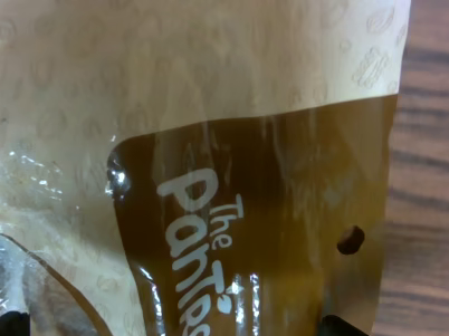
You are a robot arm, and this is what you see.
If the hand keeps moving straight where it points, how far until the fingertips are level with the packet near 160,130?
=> 0.4in from the fingertips.
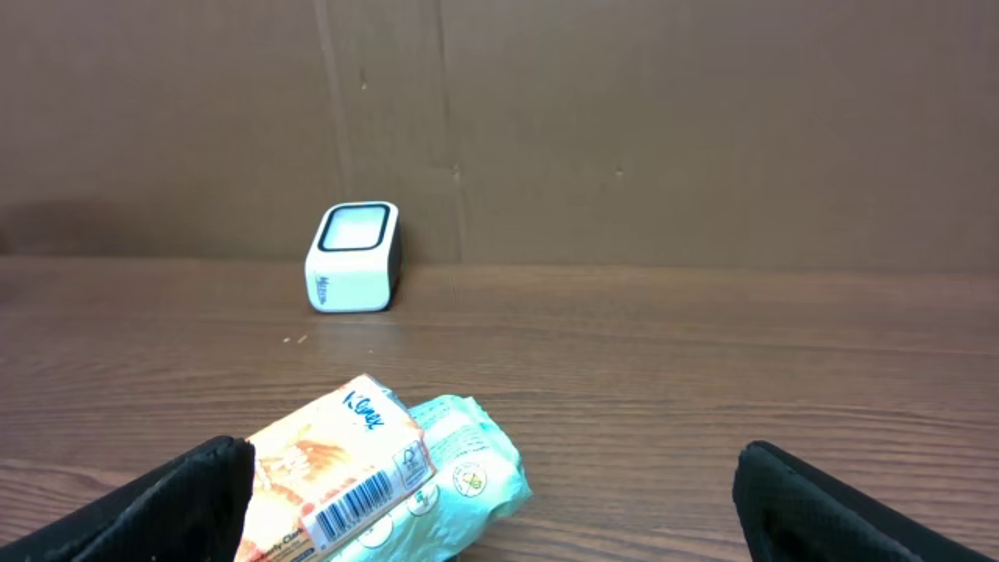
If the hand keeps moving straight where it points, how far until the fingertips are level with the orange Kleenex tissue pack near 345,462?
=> 2.4in from the fingertips.
